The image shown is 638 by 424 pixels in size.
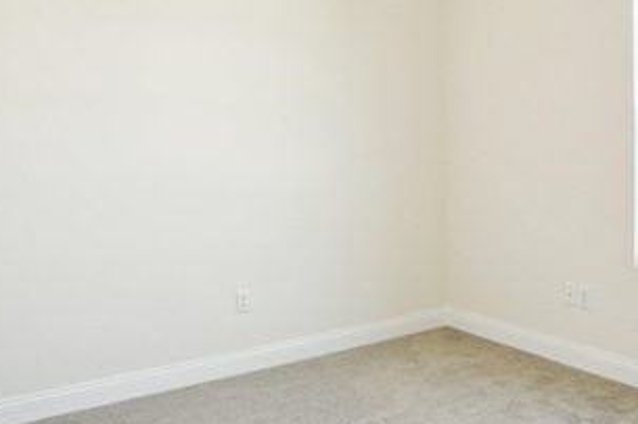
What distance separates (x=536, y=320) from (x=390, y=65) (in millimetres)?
1762

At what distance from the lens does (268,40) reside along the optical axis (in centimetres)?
366

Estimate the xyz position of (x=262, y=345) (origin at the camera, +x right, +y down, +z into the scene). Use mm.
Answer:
(-274, 704, 3776)

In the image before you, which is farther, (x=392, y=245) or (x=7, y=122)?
(x=392, y=245)

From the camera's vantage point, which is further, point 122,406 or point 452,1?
point 452,1

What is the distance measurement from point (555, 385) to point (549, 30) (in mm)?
1878

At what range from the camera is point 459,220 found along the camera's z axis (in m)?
4.24

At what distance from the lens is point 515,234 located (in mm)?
3813

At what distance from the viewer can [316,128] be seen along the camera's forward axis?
3858 mm

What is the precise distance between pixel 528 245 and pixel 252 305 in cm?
157

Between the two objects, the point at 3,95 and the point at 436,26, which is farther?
the point at 436,26

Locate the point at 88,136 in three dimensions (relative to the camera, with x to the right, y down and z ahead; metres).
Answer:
(-1.03, -0.36, 3.28)

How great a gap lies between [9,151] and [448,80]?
2488 mm

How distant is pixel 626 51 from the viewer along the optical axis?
304 centimetres

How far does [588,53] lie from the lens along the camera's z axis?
10.6 ft

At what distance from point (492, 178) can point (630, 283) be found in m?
1.10

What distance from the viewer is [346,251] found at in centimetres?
401

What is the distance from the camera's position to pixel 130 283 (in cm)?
343

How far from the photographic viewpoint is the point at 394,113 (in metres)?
4.11

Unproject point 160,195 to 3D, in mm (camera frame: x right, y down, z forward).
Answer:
(-752, -96, 3463)

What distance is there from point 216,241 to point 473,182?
1.60 meters
